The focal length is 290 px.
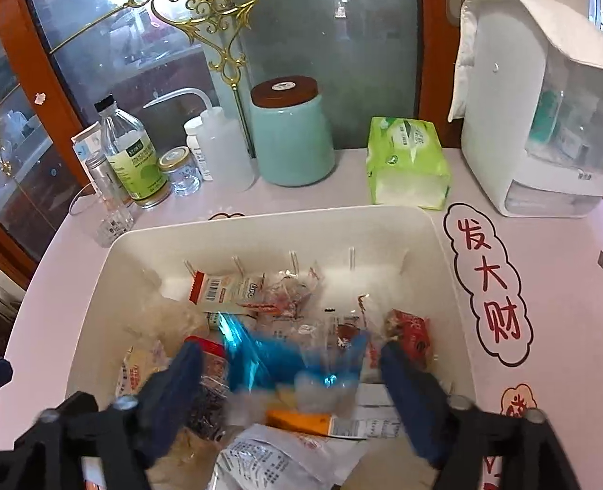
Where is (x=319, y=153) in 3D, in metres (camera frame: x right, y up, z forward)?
(0.024, 0.123, 0.374)

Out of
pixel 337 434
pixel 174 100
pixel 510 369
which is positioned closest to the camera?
pixel 337 434

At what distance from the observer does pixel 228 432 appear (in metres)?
0.18

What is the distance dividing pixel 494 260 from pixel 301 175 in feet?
0.90

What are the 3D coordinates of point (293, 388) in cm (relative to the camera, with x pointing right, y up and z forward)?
(-0.5, -10.3, 19.0)

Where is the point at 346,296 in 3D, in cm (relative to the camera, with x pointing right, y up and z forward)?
(4.6, -5.2, 28.9)

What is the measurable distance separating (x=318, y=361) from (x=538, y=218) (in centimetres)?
38.4

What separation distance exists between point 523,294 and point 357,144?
364 millimetres

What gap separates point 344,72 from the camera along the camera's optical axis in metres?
0.39

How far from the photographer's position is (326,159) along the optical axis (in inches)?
15.24

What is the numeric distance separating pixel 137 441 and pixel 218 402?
0.477 feet

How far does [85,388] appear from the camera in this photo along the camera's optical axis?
18.1 cm

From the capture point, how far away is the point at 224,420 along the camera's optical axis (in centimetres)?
18.0

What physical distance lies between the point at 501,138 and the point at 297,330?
31.9 cm

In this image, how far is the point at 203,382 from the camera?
19.7cm

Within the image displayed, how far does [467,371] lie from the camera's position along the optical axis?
0.493 feet

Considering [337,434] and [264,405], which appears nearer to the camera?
[337,434]

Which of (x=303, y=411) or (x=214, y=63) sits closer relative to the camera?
(x=303, y=411)

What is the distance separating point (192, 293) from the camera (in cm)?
29.6

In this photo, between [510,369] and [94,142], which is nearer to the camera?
[510,369]

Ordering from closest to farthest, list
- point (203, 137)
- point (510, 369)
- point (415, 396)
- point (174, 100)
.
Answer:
1. point (415, 396)
2. point (510, 369)
3. point (203, 137)
4. point (174, 100)

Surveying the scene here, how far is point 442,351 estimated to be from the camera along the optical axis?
0.640 ft

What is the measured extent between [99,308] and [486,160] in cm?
48.4
